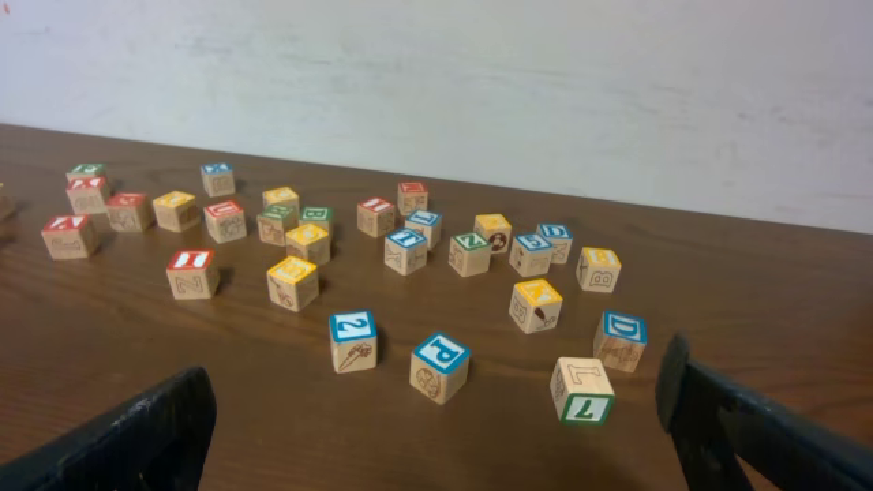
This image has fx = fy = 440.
The blue-faced cube @ (532, 250) has a depth from the camera of 0.421 metres.
The real width of the block @ (441, 356) is roughly 0.042 metres.
